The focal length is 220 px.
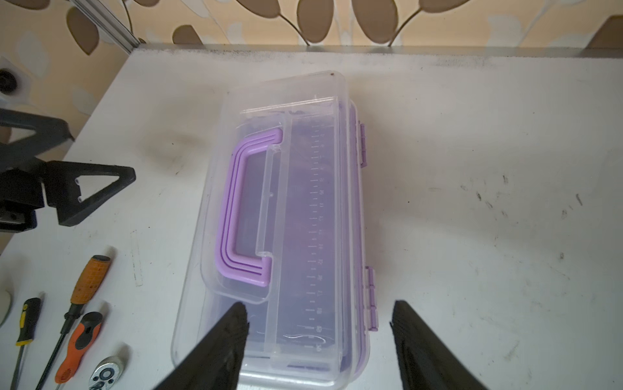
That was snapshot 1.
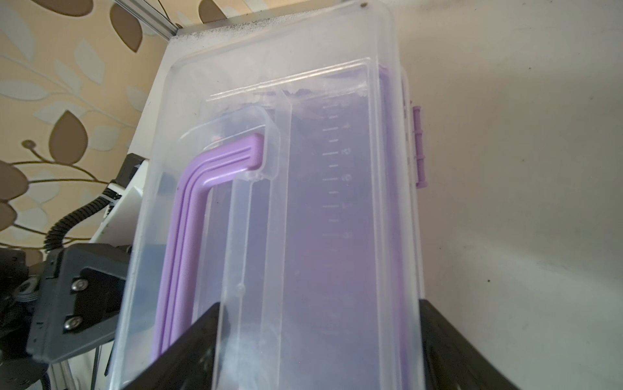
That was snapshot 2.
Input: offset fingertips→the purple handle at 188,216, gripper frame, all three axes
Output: 6.5cm to the left, 2.7cm up and 3.2cm forward.
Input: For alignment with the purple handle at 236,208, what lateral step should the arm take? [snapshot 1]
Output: 7.2cm to the left.
